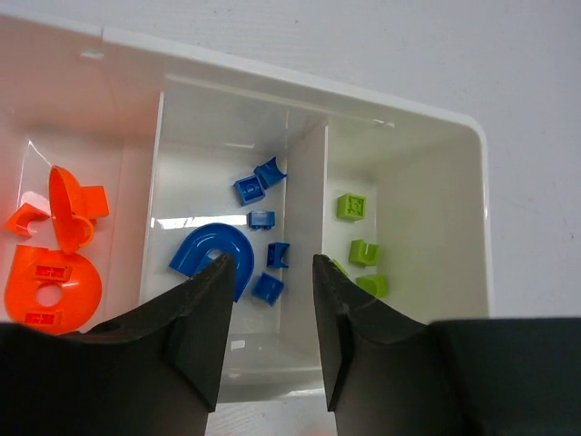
> On screen, must the small blue plastic brick located at (269, 288) move down or up to reach the small yellow-green plastic cube located at (349, 203)?
A) down B) up
B
> Is the width of the small yellow-green plastic cube located at (349, 203) over 50mm?
A) No B) Yes
A
> if the fingers only open to 30mm, is the small blue plastic brick located at (269, 288) too wide for them?
A) Yes B) No
B
